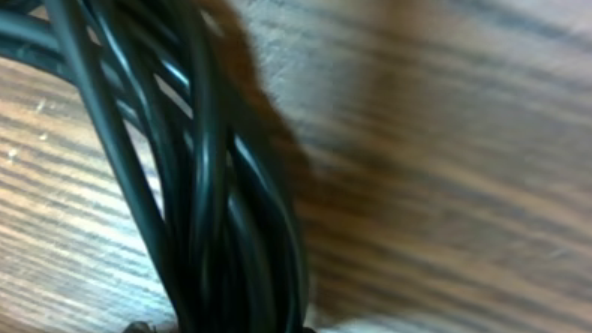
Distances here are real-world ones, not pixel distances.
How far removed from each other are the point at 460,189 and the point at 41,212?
0.087 meters

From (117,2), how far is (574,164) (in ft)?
0.265

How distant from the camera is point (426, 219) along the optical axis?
94mm

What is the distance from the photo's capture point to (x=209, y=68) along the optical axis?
0.254 feet

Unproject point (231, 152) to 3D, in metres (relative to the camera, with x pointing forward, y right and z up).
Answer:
(0.082, -0.011, 0.002)

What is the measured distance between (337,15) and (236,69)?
0.020m

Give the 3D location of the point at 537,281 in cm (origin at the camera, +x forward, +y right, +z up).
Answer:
(9.6, 4.4, -2.1)

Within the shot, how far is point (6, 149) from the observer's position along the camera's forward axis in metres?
0.098

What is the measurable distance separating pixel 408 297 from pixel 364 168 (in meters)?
0.029

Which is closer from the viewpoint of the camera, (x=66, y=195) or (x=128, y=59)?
(x=128, y=59)

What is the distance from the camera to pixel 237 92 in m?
0.086

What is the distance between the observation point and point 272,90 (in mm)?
88

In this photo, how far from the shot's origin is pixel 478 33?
8.2cm

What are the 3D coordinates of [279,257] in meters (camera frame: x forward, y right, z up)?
(0.089, -0.003, -0.017)

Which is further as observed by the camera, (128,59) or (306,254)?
(306,254)

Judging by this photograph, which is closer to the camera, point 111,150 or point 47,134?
point 111,150

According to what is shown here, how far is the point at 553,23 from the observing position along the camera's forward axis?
3.16 inches

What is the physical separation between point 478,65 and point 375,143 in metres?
0.021

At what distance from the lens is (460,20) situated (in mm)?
81

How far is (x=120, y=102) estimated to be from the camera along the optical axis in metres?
0.083
